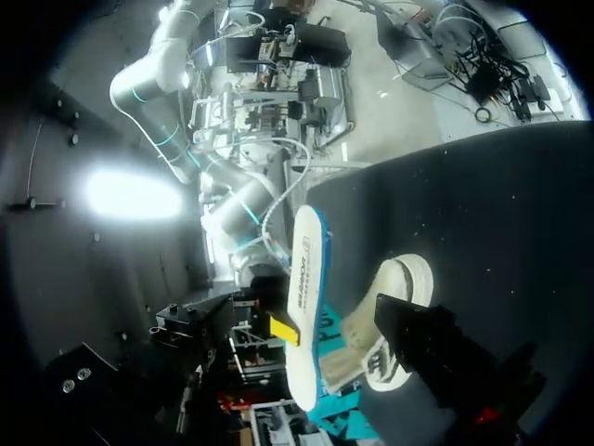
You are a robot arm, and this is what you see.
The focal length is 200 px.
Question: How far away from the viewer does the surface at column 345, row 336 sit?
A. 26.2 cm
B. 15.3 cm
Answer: A.

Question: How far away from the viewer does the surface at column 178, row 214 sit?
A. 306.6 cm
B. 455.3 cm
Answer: B.

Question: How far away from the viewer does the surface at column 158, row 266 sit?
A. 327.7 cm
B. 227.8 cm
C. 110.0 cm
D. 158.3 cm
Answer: A.

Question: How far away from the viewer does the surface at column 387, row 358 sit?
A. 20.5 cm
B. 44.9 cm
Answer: A.

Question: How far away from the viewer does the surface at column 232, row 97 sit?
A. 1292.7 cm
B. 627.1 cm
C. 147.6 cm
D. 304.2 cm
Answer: C.

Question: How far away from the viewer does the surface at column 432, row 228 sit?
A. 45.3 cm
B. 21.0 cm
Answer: B.

